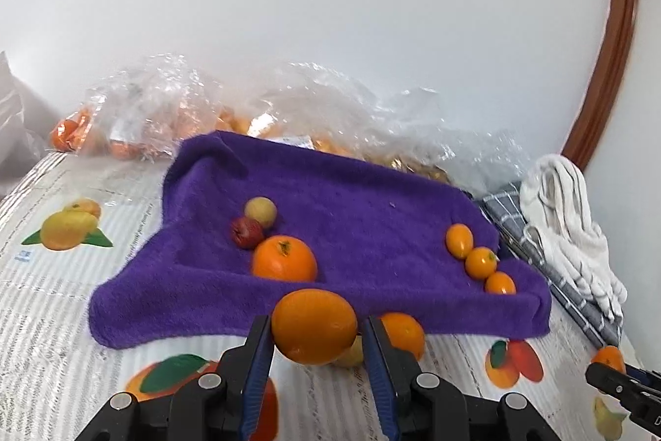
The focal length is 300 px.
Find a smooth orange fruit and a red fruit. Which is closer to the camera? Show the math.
Smooth orange fruit: pixel (279, 257), depth ≈ 17.8 cm
Red fruit: pixel (247, 235), depth ≈ 21.3 cm
Comparison: 17.8 < 21.3
Closer: smooth orange fruit
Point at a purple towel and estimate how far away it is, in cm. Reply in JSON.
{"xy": [372, 226], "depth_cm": 30.0}
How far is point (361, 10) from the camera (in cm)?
32.8
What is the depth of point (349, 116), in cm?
37.0
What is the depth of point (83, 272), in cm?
16.2
